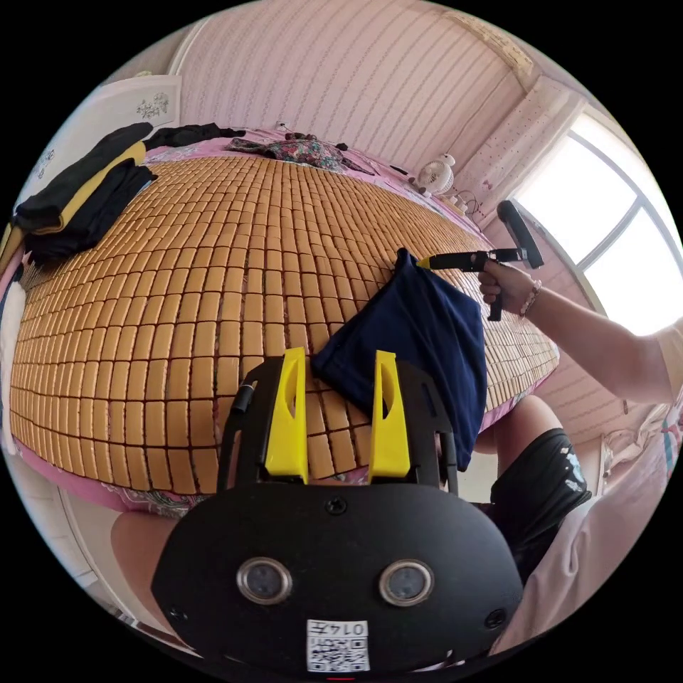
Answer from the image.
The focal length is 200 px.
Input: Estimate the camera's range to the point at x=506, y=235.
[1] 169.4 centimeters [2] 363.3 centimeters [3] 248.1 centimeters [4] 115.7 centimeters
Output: [4]
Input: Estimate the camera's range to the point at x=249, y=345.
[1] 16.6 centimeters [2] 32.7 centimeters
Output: [1]
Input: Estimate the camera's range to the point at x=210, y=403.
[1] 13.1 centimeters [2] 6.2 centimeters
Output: [1]
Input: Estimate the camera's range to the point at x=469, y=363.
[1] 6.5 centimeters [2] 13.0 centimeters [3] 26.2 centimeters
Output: [3]
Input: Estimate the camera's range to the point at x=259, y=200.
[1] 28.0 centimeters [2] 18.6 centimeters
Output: [1]
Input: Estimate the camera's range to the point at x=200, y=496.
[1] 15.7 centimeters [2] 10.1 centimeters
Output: [2]
